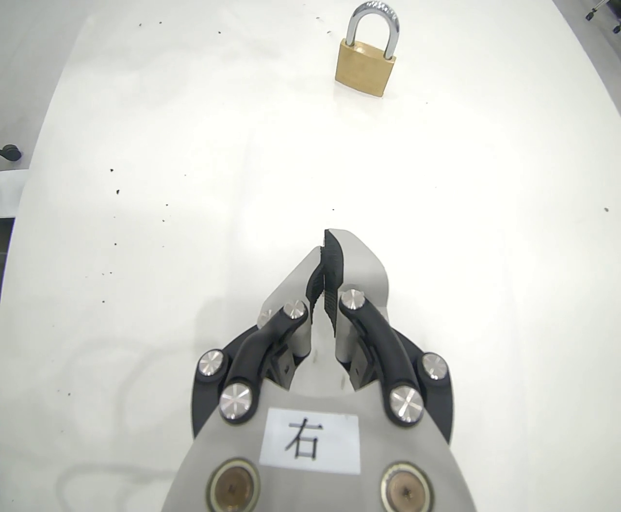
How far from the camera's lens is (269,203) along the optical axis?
0.532 feet

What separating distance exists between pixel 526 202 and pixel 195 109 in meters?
0.271

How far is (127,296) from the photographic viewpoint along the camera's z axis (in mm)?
142

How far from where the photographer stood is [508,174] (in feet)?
0.592

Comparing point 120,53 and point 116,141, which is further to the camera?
point 120,53

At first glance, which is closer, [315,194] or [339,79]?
[315,194]

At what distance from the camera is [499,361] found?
5.66 inches

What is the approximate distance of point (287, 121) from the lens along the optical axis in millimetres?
181

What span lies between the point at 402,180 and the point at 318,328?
122mm

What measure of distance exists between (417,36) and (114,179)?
30.0 centimetres

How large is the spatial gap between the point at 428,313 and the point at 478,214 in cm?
8.4

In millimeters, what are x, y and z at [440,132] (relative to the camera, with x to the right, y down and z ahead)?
(100, -95, 187)

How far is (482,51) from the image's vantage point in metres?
0.218

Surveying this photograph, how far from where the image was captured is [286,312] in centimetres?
8.3

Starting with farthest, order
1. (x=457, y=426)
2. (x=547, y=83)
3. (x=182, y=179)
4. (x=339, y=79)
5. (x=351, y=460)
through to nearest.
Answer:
(x=547, y=83), (x=339, y=79), (x=182, y=179), (x=457, y=426), (x=351, y=460)

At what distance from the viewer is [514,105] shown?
0.201 meters

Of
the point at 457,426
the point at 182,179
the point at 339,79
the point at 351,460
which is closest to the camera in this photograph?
the point at 351,460

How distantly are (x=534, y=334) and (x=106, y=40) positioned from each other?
450 millimetres

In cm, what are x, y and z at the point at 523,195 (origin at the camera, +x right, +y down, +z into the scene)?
(16.0, -4.2, 17.6)

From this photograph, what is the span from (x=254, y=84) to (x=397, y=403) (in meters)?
0.233

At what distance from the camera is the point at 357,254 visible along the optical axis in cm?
10.4

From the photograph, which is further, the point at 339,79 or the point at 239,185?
the point at 339,79

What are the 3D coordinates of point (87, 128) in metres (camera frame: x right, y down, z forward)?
(-0.191, -0.100, 0.173)
